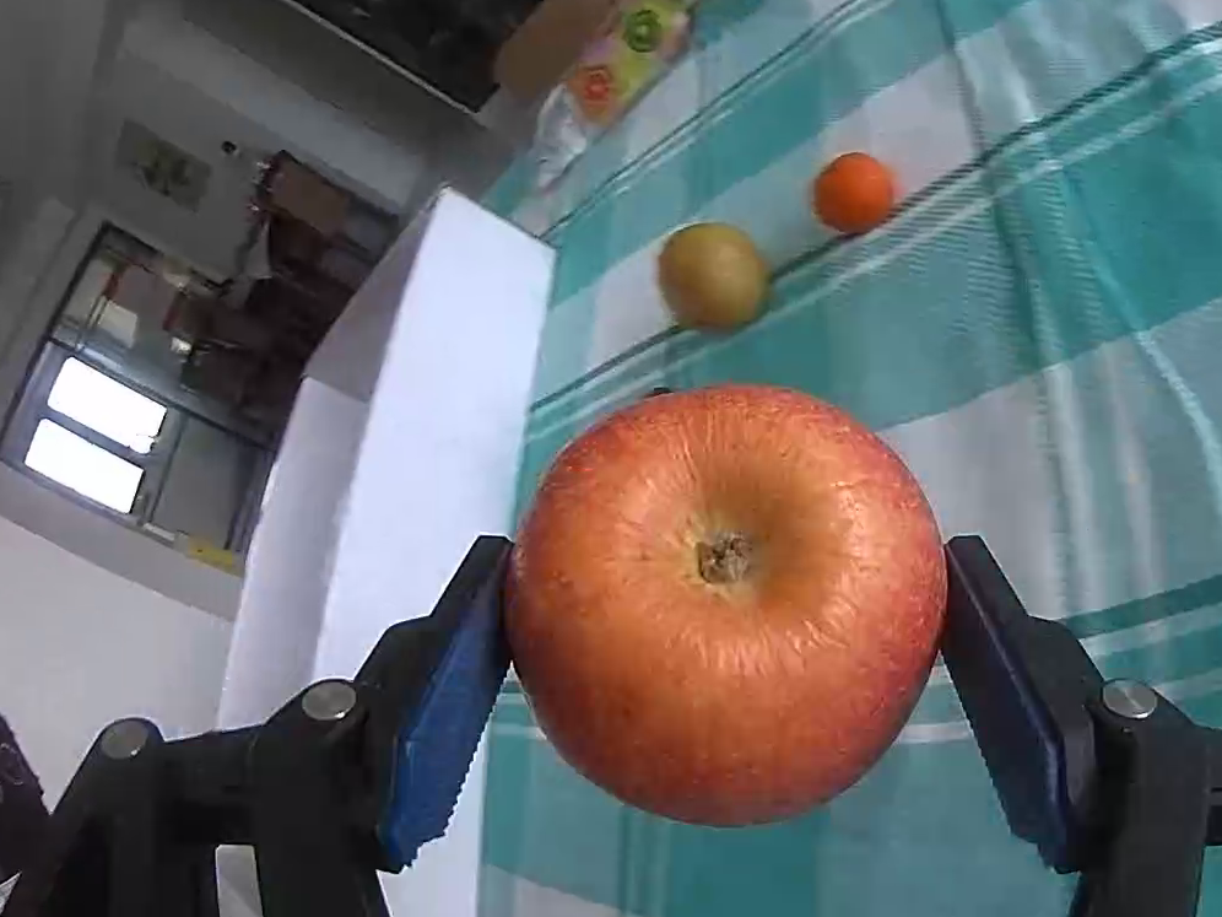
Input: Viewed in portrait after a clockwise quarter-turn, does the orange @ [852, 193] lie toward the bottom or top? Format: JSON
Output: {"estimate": "bottom"}
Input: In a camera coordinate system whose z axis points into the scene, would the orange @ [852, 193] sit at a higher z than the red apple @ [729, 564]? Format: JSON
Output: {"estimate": "yes"}
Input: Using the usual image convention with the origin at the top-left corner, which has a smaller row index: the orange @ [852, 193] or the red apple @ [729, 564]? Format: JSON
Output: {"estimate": "the orange"}
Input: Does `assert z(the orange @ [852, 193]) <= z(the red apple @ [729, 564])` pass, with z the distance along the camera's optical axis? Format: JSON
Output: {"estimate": "no"}
